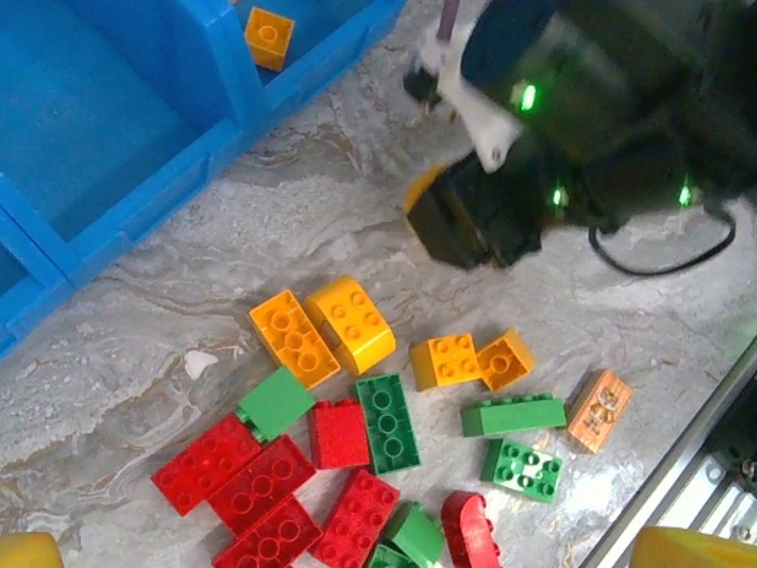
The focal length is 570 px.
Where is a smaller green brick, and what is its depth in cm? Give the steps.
Location: (411, 529)
Edge pixels: (395, 512), (439, 556)
Size in the image = √((439 - 395)² + (556 - 512)²) = 62 px
Physical size ≈ 3.9 cm
Depth = focal length · physical size / size in the image = 570 · 3.9 / 62 = 35.9 cm
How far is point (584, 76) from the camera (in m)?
0.199
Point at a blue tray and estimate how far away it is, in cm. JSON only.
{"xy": [74, 116], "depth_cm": 39.1}
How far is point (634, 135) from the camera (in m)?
0.220
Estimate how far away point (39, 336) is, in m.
0.363
